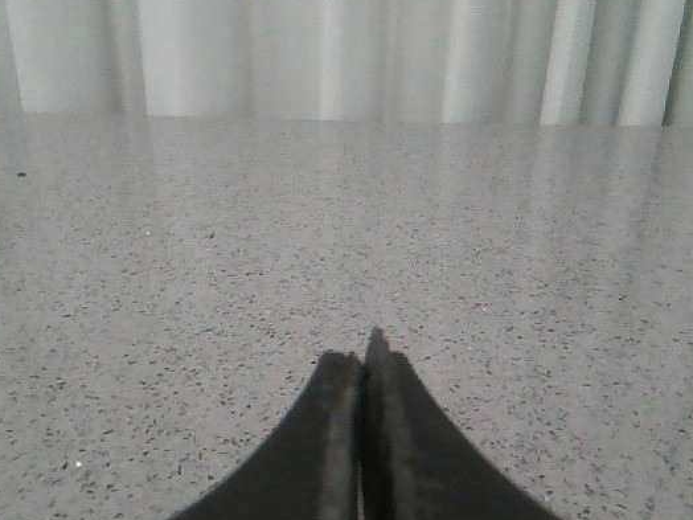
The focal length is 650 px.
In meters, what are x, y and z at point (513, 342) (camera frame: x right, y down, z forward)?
(0.075, 0.037, 0.290)

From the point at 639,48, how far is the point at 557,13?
3.81 inches

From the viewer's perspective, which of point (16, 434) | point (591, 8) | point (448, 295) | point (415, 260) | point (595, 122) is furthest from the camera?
point (595, 122)

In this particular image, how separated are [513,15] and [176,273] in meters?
0.479

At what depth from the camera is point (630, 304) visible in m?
0.323

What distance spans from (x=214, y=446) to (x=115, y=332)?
0.304 feet

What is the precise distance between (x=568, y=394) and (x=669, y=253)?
0.173 metres

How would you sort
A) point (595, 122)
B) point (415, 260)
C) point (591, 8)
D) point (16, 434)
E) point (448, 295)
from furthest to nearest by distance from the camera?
1. point (595, 122)
2. point (591, 8)
3. point (415, 260)
4. point (448, 295)
5. point (16, 434)

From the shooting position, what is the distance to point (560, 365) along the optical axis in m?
0.273

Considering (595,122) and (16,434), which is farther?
(595,122)

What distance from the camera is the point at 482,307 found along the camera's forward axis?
1.047 ft

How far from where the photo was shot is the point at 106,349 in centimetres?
28.1

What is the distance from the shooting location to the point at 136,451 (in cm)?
22.6

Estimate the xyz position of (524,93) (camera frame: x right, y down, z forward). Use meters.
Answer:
(0.190, -0.178, 0.688)

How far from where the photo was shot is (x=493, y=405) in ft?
0.818

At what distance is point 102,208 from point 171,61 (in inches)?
10.85

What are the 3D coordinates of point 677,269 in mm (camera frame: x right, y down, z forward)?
(187, 5, 363)

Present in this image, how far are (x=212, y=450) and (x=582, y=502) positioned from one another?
0.404 ft

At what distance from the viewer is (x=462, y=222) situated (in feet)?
1.383

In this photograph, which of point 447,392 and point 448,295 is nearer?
point 447,392

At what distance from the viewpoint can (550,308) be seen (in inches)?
12.52

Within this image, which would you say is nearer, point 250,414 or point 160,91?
point 250,414

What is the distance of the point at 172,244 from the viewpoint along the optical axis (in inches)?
15.09
